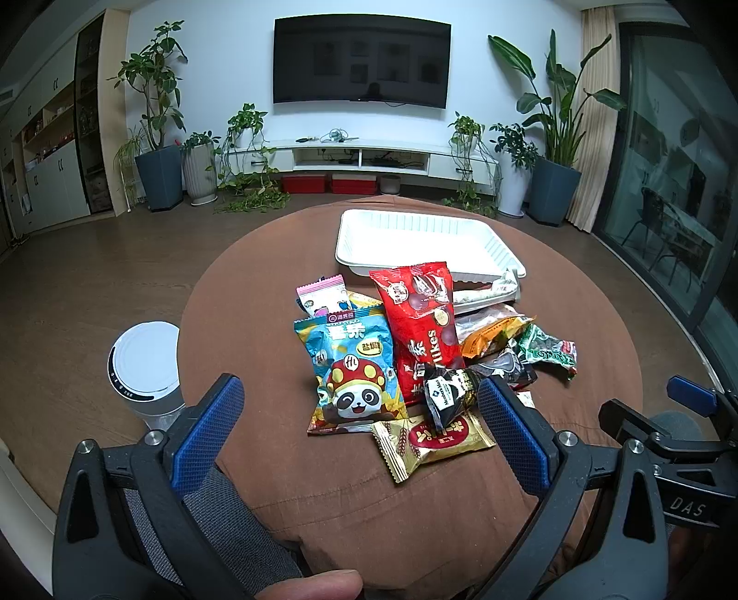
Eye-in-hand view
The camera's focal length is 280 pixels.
snack packets pixel = (415, 346)
white tray pixel = (415, 236)
distance camera to the surface at (220, 181) (centimeters) = 207.3
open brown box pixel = can't see any open brown box
